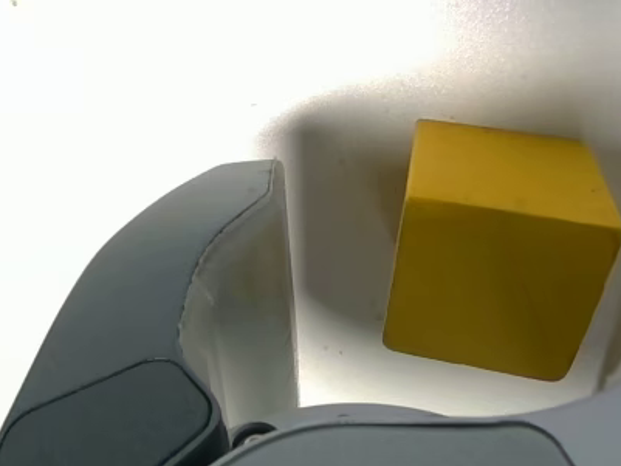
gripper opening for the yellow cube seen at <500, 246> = 3.9 cm
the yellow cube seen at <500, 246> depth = 11.4 cm
